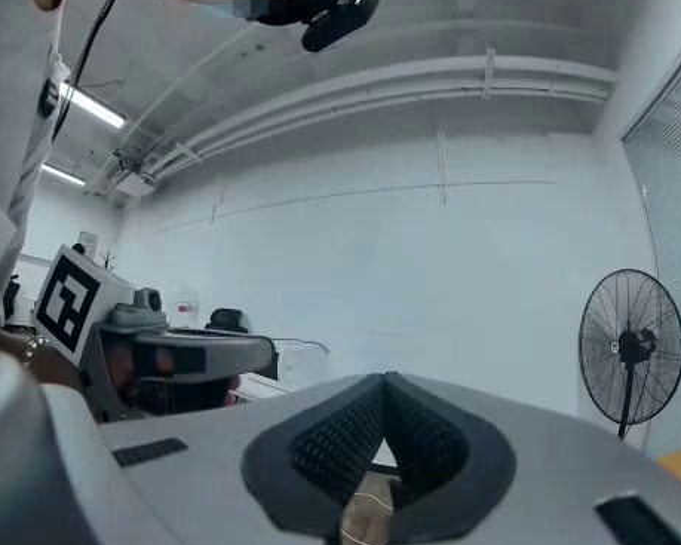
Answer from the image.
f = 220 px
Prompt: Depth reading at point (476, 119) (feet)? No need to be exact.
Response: Depth: 5 ft.

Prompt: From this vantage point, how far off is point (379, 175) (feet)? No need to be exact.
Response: Roughly 6 ft from the viewpoint.

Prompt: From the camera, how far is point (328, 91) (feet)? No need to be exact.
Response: About 5 ft from the camera.

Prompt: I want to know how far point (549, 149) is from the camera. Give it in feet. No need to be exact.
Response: Maybe 4 ft.

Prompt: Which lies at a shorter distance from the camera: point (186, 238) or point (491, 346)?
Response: Point (491, 346) is nearer.

